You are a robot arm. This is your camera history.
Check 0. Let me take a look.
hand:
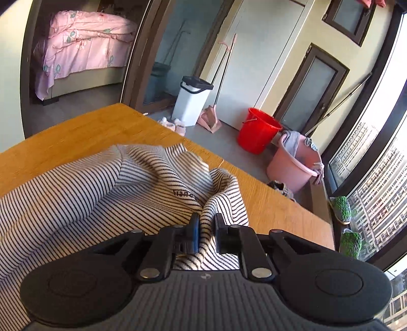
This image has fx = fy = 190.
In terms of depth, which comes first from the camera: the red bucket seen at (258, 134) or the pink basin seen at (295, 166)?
Should be the pink basin.
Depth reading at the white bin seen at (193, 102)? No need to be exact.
Maybe 1.4 meters.
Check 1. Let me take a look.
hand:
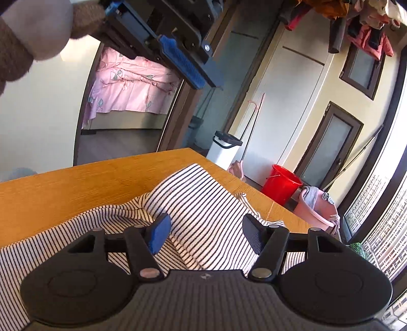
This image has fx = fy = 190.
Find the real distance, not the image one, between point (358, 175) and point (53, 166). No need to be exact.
I get 2.4 meters.
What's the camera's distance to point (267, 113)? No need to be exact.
The depth is 1.8 meters.
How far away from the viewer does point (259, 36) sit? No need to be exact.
I'd say 1.6 meters.
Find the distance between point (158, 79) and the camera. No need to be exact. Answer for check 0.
Close to 1.4 meters.
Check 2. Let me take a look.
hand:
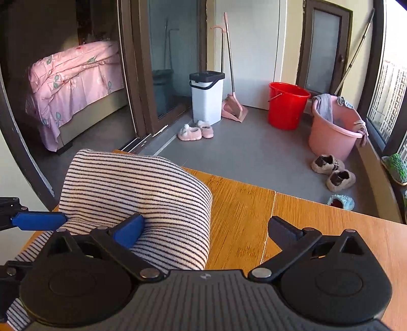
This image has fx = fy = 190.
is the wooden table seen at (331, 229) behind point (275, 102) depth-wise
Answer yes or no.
no
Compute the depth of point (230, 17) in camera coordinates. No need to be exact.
Somewhere near 1.2 meters.
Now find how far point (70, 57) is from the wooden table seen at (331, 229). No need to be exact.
roughly 1.5 meters
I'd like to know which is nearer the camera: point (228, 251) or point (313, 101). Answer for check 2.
Point (228, 251) is closest.
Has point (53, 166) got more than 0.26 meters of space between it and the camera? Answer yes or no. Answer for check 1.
yes
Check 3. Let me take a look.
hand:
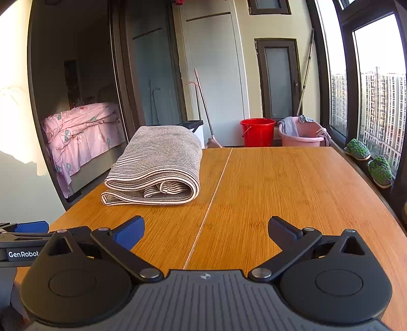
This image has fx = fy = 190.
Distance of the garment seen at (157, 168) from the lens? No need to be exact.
The camera is 0.3 meters from the garment seen at (157, 168).
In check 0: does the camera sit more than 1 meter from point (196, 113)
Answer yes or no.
yes
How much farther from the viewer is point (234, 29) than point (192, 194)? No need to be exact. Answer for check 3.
1.3 meters, approximately.
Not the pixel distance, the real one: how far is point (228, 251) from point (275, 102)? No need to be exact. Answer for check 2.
About 1.4 meters, straight-line.
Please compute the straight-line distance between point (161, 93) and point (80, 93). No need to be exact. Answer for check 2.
Best guess: 0.6 meters.
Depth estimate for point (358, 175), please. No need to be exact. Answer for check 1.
1.5 meters from the camera.
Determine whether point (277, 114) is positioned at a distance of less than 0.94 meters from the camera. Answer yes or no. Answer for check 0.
no
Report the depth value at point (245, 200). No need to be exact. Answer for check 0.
Estimated at 0.3 meters.
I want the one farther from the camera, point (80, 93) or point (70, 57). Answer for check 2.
Farther: point (80, 93)
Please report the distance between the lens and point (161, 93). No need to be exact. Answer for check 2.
1.3 meters or so.
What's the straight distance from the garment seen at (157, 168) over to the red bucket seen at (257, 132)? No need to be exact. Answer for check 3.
My estimate is 1.5 meters.
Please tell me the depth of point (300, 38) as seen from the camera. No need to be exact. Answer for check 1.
Roughly 1.5 meters from the viewpoint.
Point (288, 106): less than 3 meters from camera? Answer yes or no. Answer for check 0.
yes
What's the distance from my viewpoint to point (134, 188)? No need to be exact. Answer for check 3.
The depth is 0.3 meters.
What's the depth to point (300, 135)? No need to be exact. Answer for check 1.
1.7 meters or so.
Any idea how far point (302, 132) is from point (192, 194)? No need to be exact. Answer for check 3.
It's about 1.7 meters.
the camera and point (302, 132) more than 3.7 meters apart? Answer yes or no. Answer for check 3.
no
